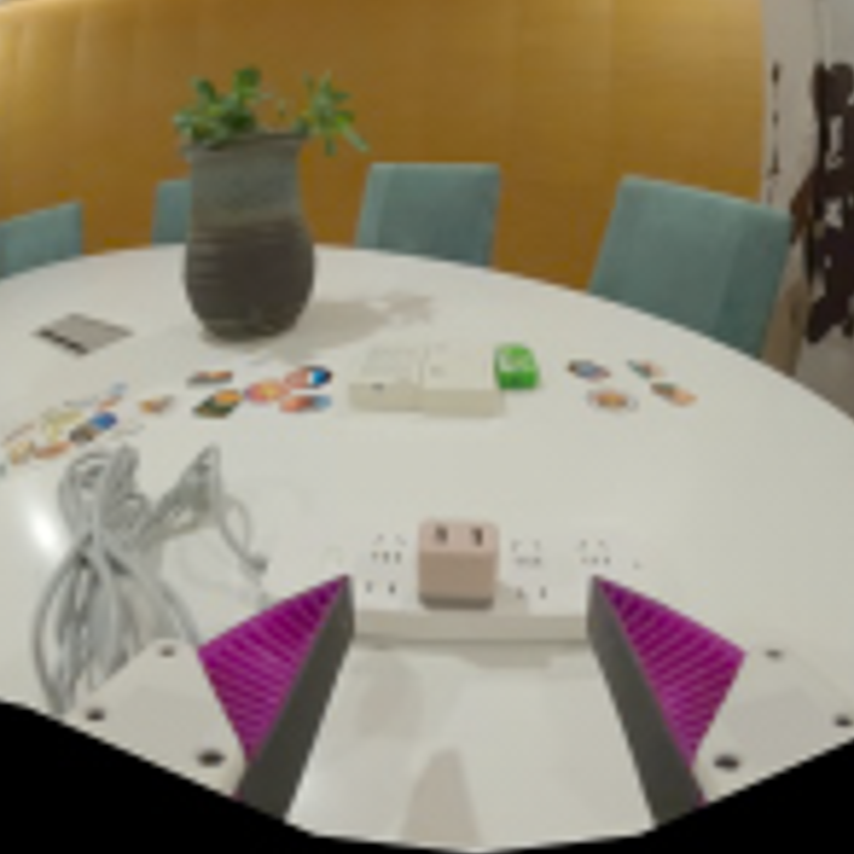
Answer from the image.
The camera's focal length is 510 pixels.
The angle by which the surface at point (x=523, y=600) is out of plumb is 90 degrees.
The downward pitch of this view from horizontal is 31 degrees.
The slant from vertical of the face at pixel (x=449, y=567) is 10 degrees.
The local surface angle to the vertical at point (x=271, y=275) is 0 degrees.
